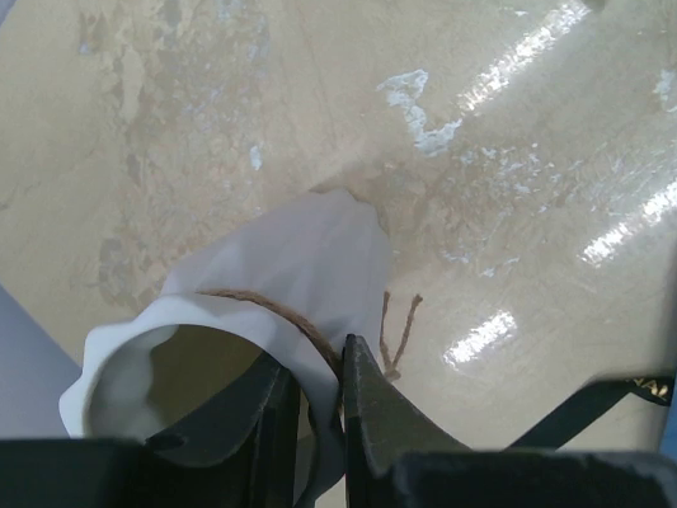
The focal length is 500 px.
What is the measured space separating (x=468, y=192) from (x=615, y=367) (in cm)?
15.6

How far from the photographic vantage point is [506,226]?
12.73 inches

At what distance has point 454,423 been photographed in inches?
14.31

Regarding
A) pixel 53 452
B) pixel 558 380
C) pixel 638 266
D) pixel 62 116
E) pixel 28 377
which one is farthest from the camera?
pixel 28 377

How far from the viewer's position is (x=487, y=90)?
30.7cm

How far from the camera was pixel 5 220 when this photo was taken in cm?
41.0

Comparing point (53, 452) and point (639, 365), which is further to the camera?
point (639, 365)

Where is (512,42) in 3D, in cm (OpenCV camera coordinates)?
(10.6, -12.8, 29.8)

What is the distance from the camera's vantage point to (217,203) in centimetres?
36.5

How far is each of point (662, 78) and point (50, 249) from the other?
45.4cm

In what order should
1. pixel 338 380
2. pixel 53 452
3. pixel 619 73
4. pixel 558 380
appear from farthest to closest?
pixel 558 380, pixel 619 73, pixel 338 380, pixel 53 452

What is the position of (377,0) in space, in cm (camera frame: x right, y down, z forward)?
(2.5, -15.9, 30.9)

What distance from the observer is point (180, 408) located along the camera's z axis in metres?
0.156

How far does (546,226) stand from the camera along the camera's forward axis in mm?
318

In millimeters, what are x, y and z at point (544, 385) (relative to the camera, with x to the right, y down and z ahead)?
(145, 92, 342)

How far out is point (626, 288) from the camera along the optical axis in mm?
315

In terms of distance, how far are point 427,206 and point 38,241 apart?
31.5 centimetres

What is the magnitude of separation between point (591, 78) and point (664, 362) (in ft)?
0.628

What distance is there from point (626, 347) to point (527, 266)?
8.6 cm

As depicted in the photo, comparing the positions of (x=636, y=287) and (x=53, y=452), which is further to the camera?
(x=636, y=287)

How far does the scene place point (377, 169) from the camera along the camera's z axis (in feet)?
1.094

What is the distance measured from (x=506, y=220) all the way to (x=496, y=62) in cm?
9.9

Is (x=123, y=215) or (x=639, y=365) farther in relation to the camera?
(x=123, y=215)
